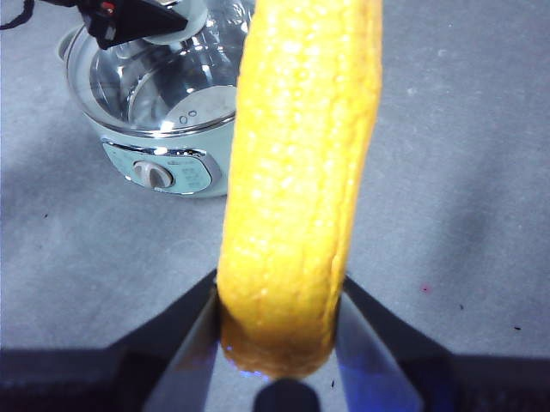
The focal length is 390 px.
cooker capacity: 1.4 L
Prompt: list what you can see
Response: corn, cooker with glass lid, gripper, gray surface

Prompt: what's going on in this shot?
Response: A yellow ear of corn is held upright at the gripper over a gray surface, with a glass-lidded cooker behind it.

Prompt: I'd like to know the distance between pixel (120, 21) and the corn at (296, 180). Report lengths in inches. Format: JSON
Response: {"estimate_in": 12.8}

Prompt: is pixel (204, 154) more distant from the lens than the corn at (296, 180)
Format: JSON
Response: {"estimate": true}

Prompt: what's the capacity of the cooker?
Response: 1.4 L

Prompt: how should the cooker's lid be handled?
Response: gently, by its knob; it looks like glass

